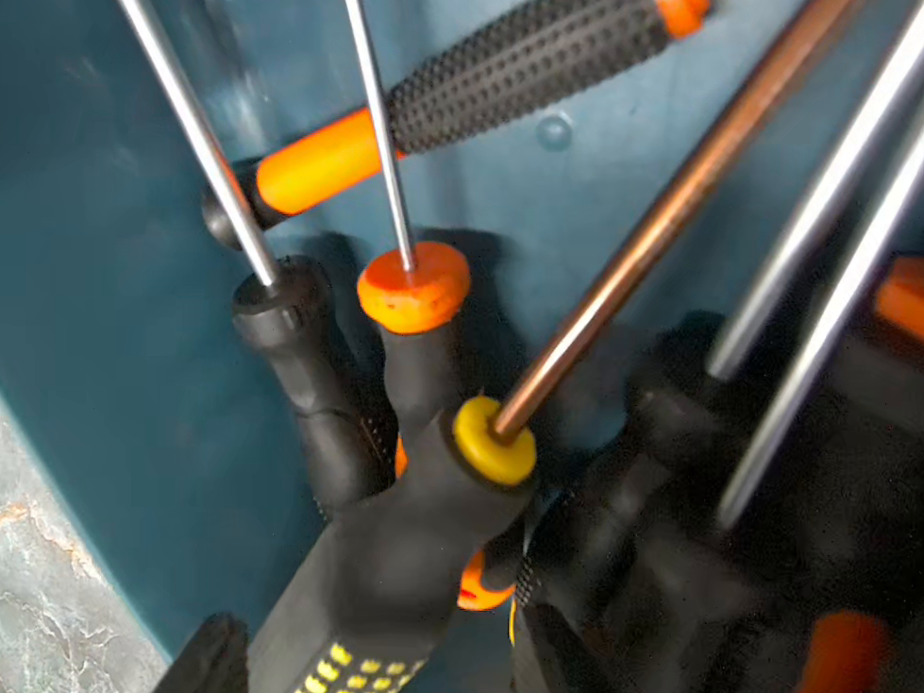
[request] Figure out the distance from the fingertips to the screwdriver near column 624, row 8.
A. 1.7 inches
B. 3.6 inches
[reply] B.
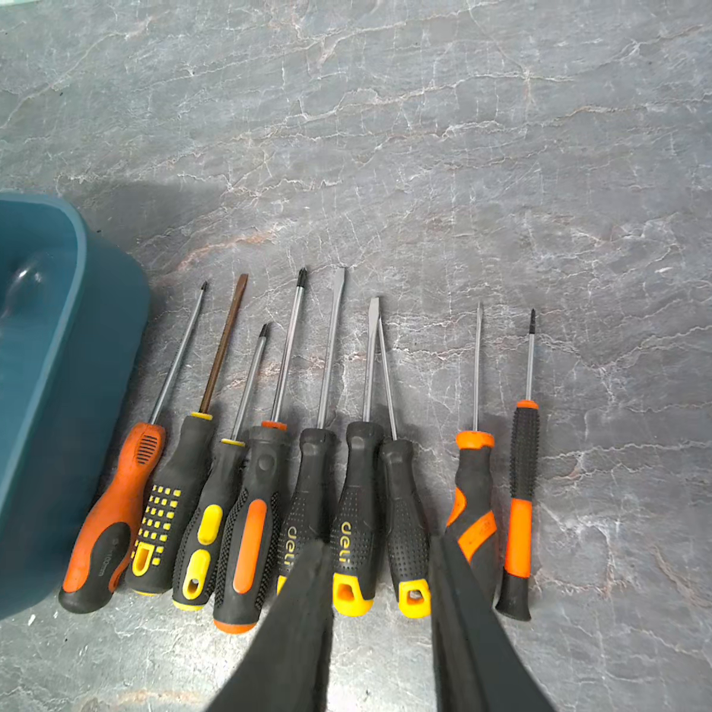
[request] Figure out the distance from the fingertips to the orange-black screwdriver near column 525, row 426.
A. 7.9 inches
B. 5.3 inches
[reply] B.
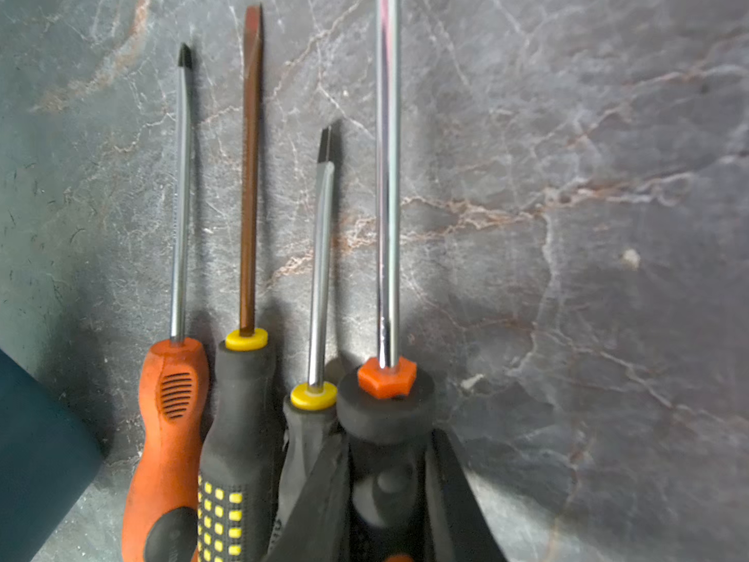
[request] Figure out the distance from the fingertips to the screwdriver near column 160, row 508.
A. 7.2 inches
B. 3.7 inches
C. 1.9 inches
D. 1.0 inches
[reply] B.
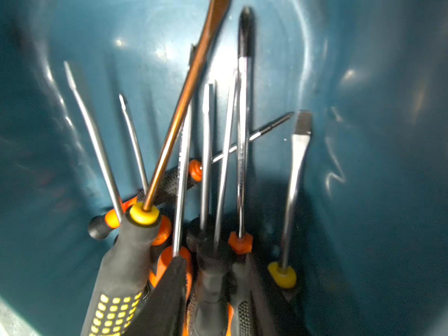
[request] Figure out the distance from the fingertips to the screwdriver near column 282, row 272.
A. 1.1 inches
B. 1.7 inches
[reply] B.
